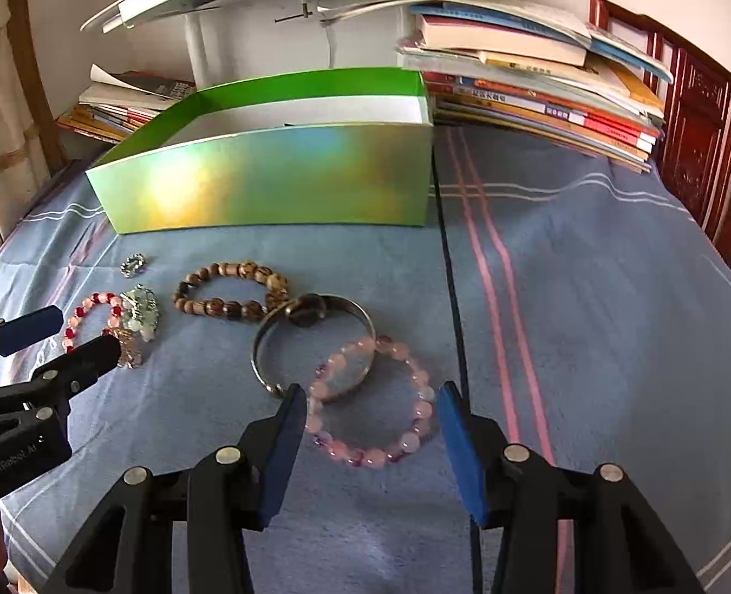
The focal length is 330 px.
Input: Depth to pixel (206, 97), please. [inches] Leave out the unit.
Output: 12.8
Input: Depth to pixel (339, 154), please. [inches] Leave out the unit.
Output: 7.2
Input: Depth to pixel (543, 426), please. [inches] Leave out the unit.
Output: 4.9
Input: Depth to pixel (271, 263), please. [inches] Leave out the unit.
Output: 8.0
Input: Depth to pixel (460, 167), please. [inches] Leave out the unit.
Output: 10.8
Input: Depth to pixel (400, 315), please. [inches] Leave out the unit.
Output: 6.8
